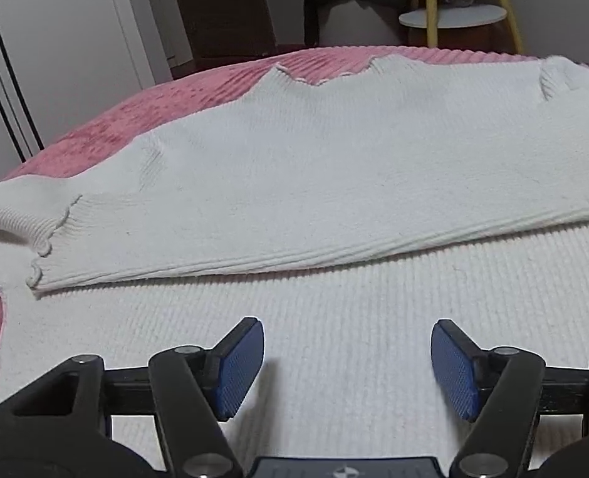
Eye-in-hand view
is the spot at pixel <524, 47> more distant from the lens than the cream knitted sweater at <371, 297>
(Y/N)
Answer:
Y.
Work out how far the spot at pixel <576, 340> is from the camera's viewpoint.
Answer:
13.5 centimetres.
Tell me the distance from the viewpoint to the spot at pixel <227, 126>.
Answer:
35.0 centimetres.
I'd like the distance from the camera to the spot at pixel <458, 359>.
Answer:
10.5 centimetres.
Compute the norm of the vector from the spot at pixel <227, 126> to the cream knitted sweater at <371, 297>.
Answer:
21.5 centimetres.
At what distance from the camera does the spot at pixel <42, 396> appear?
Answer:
7.8 centimetres.
